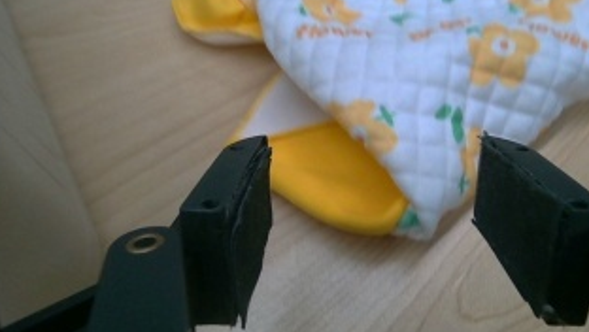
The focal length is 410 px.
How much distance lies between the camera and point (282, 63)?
0.571ft

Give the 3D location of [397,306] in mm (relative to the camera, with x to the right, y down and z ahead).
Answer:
(37, 50, 145)

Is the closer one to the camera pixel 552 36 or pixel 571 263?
pixel 571 263

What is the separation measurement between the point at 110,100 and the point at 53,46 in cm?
5.5

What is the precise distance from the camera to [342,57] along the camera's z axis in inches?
6.18

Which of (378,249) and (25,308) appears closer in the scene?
(25,308)

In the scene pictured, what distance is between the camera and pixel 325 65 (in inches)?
6.21

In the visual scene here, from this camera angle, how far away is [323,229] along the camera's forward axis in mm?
162

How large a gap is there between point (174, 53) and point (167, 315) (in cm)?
18.4

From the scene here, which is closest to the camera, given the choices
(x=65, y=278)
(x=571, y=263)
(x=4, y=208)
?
(x=571, y=263)

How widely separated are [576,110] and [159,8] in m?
0.225

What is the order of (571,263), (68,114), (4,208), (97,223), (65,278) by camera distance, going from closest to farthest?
(571,263), (4,208), (65,278), (97,223), (68,114)

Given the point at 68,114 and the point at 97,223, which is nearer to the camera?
the point at 97,223

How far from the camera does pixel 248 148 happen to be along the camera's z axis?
3.75 inches

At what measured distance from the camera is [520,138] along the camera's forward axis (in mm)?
159

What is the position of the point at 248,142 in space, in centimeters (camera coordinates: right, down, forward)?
(-1.1, -0.6, 9.8)

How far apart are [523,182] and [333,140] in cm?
10.1

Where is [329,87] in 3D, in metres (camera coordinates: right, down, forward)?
(0.013, -0.030, 0.154)

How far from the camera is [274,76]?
0.662ft

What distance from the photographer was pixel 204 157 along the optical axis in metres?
0.183

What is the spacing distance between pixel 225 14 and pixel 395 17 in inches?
3.44

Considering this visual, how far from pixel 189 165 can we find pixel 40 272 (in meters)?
0.069

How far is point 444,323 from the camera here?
14.1 centimetres
